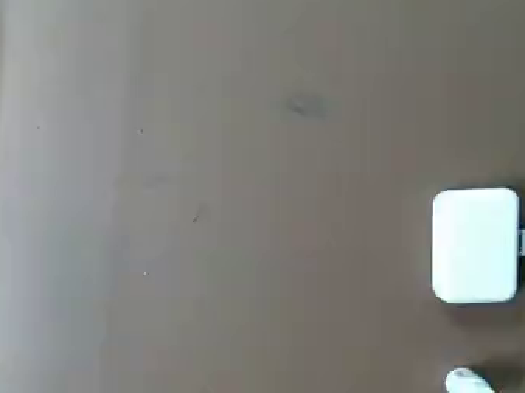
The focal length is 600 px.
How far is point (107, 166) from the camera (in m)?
0.596
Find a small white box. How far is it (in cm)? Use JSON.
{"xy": [477, 232], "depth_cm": 56.2}
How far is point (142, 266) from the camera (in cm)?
61.0
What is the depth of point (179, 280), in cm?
61.1
